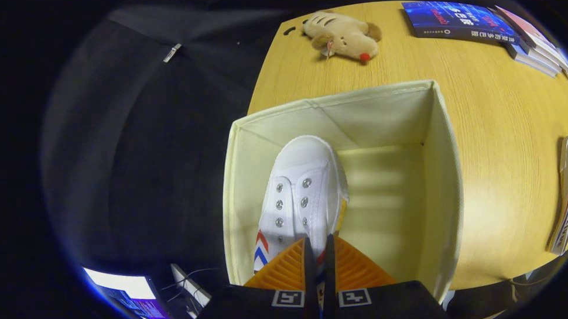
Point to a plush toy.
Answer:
(342, 35)

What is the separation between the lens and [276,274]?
0.304 feet

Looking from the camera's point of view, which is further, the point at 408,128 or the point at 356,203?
the point at 356,203

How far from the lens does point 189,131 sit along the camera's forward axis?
0.73 metres

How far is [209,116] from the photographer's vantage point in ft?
2.61

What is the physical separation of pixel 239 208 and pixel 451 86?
37.7 centimetres

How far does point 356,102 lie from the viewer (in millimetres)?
140

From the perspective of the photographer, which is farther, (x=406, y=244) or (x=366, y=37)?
(x=366, y=37)

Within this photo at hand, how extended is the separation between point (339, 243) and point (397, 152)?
0.616 ft

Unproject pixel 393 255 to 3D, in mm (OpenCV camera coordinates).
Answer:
(149, 161, 210)

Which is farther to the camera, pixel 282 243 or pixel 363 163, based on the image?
pixel 363 163

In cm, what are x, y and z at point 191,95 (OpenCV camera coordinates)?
(-41.7, -31.3, 73.1)

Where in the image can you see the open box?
(445, 179)

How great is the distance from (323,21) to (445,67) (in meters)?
0.28

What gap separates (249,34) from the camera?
2.184ft

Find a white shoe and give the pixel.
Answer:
[301,188]

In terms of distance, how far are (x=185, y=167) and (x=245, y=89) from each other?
521 mm

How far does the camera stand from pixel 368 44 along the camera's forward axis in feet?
0.90

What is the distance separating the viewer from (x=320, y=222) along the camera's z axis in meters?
0.14

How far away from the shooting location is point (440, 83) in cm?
21.7
